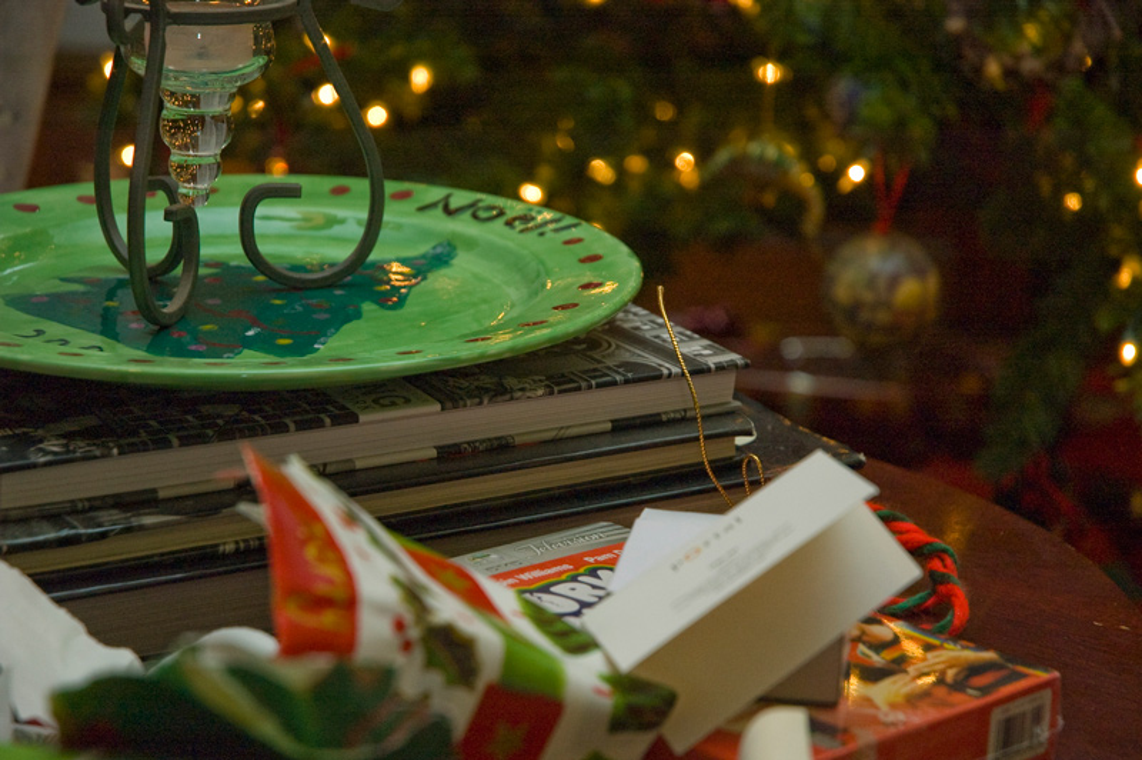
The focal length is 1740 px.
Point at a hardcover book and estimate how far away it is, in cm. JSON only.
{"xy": [447, 530], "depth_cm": 56.6}
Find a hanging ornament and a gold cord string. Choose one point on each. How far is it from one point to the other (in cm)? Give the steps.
Hanging ornament: pixel (882, 277), depth ≈ 110.4 cm
Gold cord string: pixel (698, 415), depth ≈ 60.0 cm
Difference across the image ≈ 17.2 cm
Depth difference = 110.4 - 60.0 = 50.4 cm
Distance = √(difference across the image² + depth difference²) = √(17.2² + 50.4²) = 53.3 cm
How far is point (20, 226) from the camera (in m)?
0.676
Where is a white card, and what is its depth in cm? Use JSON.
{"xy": [754, 595], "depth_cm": 47.6}
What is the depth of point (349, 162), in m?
1.135
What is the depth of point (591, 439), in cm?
59.1
